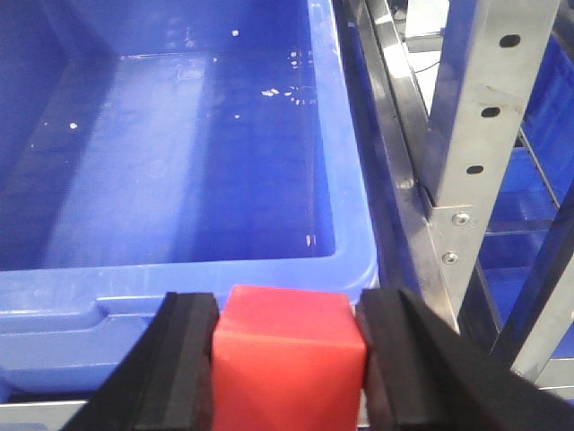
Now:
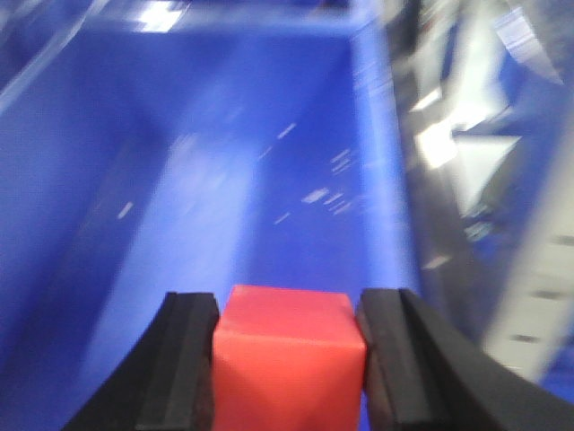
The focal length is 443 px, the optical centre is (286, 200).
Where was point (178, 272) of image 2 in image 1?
[133, 175]
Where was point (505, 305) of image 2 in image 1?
[450, 132]
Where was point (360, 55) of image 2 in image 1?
out of view
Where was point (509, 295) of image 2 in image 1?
[453, 119]
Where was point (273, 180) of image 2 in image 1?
[225, 84]
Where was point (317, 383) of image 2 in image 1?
moved
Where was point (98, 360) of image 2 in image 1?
[57, 259]
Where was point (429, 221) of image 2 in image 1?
[383, 103]
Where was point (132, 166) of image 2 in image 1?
[76, 87]
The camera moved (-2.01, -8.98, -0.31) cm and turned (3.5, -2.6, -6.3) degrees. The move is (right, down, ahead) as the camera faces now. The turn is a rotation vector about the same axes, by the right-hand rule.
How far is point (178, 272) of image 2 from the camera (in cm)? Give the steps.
Same point in image 1: (133, 175)
Lens distortion: small
Corrected for the turn = (133, 175) rotated by (-3.5, 2.6, 6.3) degrees = (158, 187)
Parallax in y = 187 − 272 = -85 px
Pixels from centre = 187 − 200 = -13 px
Depth = (focal length × move down − pixels from centre × move ahead) ÷ parallax = (443 × (-8.98) − (-13) × (-0.31)) ÷ (-85) = (-3978.14 − 4.03) ÷ (-85) = -3982.17 ÷ (-85) = 46.8 cm
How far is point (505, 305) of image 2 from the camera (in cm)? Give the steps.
Same point in image 1: (450, 132)
Lens distortion: small
Corrected for the turn = (450, 132) rotated by (-3.5, 2.6, 6.3) degrees = (477, 178)
Parallax in y = 178 − 305 = -127 px
Pixels from centre = 178 − 200 = -22 px
Depth = (focal length × move down − pixels from centre × move ahead) ÷ parallax = (443 × (-8.98) − (-22) × (-0.31)) ÷ (-127) = (-3978.14 − 6.82) ÷ (-127) = -3984.96 ÷ (-127) = 31.4 cm
